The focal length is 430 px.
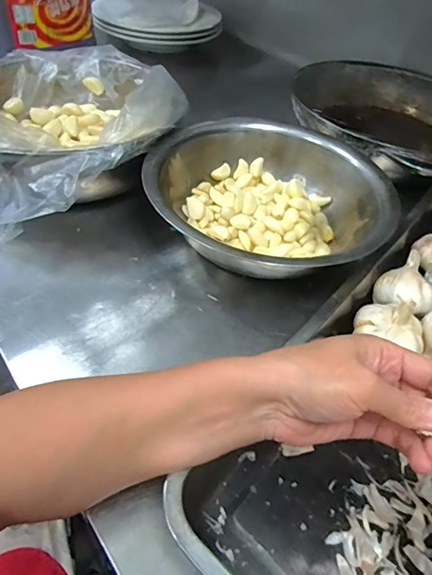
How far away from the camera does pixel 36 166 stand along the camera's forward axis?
1.449 ft

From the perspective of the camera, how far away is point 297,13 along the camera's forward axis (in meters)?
1.12

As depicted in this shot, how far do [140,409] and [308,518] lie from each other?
0.15 metres

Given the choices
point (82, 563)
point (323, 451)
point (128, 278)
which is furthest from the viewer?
point (82, 563)

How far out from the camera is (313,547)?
318 mm

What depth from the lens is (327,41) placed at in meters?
1.13

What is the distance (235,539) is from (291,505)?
48mm

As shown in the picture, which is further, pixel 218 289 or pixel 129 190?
pixel 129 190

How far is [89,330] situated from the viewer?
0.42 meters

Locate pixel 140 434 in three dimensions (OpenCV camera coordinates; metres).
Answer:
(-0.049, 0.093, 0.283)

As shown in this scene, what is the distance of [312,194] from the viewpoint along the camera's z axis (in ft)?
1.83

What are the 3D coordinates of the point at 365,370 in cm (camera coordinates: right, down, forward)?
(8.8, 4.8, 26.0)

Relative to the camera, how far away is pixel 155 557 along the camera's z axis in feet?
1.01

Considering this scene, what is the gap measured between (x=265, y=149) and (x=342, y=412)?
408 mm

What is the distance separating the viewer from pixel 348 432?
0.30 meters

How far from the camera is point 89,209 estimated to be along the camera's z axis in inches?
21.78

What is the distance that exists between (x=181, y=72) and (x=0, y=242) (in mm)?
765

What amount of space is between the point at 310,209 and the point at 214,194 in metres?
0.12

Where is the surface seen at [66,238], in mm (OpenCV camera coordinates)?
(-180, -60, 511)

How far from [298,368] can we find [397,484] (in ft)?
0.53

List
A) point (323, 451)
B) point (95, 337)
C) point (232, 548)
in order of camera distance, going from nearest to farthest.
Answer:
point (232, 548)
point (323, 451)
point (95, 337)

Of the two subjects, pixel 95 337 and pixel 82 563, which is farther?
pixel 82 563

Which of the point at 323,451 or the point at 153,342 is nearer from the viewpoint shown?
the point at 323,451
